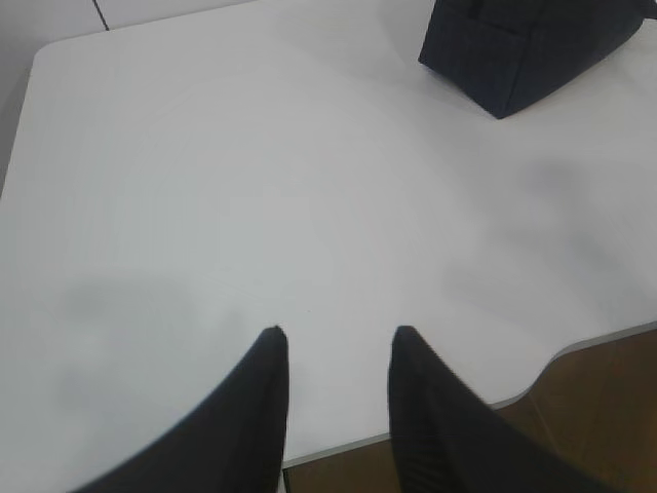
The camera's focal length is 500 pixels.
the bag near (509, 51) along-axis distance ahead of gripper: 0.33 metres
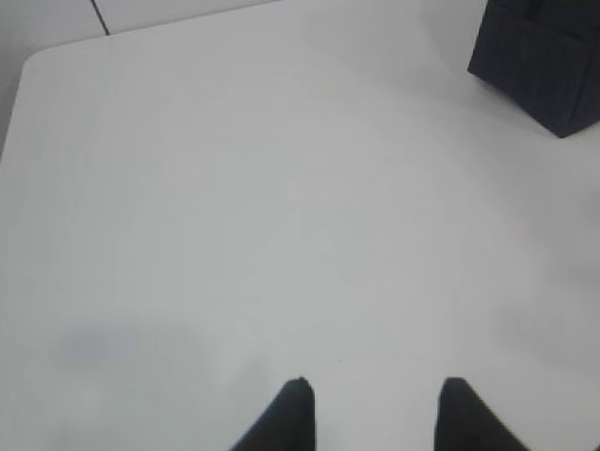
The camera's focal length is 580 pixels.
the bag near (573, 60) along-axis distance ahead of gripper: 0.33 metres
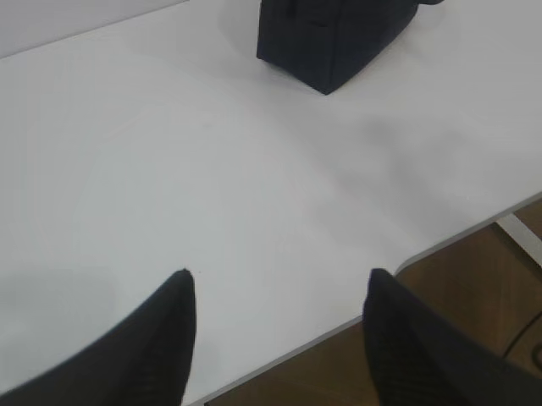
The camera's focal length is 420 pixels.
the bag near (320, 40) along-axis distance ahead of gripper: 0.36 metres
